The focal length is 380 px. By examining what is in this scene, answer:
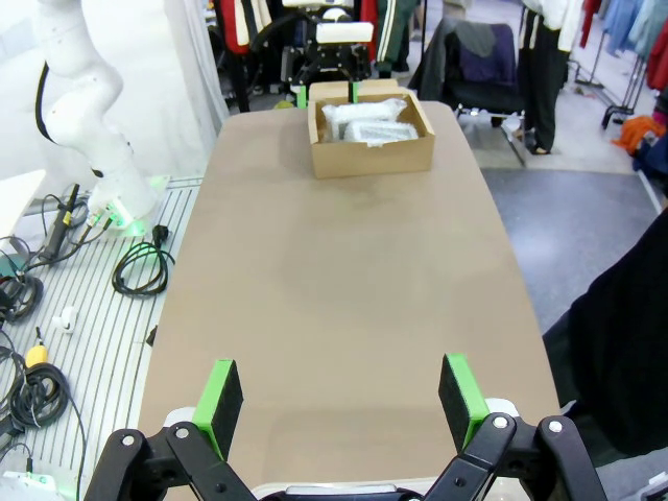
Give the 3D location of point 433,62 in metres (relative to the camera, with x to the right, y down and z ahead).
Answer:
(0.578, -1.144, 1.968)

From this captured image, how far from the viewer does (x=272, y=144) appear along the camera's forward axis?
0.852 meters

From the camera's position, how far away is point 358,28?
504mm

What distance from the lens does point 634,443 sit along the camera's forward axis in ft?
1.453

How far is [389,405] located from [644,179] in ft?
9.032

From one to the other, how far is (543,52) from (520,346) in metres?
2.004

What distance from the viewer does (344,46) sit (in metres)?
0.535

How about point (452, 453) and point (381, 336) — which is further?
point (381, 336)

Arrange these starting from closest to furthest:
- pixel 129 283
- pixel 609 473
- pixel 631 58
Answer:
pixel 129 283, pixel 609 473, pixel 631 58

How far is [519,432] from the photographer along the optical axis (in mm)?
89

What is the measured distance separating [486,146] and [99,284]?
2.303 meters

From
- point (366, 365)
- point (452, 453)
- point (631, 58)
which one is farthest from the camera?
point (631, 58)

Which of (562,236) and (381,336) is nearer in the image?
(381,336)

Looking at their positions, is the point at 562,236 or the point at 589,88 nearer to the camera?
the point at 562,236

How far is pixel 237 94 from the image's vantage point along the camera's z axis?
2.178m

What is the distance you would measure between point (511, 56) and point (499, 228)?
1926 millimetres

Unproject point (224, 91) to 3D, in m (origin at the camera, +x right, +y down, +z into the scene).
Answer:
(-0.863, -1.316, 2.721)

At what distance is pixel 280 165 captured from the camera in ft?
2.619

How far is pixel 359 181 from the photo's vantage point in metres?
0.750

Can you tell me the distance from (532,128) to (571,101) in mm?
1058

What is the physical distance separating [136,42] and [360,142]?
1494 millimetres

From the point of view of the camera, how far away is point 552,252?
1.721m

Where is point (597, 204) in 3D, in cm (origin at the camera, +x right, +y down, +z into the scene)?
(159.9, -33.1, 191.4)
